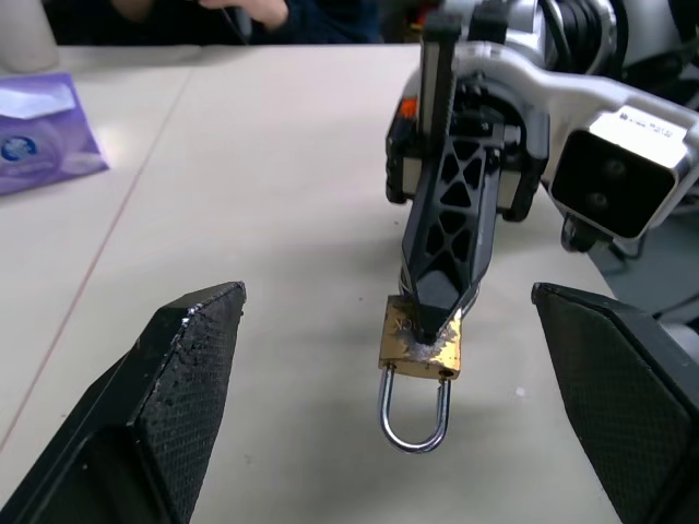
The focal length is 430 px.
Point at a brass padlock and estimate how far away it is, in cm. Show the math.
Pixel: (404, 355)
Opposite edges: (383, 371), (450, 380)
Size in the image = √((450 - 383)² + (380 - 371)²) = 68 px
Real size ≈ 2.1 cm
Depth = focal length × real size / size in the image = 430 × 2.1 / 68 = 13.3 cm
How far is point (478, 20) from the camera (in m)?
0.179
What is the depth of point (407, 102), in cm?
17.2
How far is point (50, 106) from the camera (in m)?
0.355
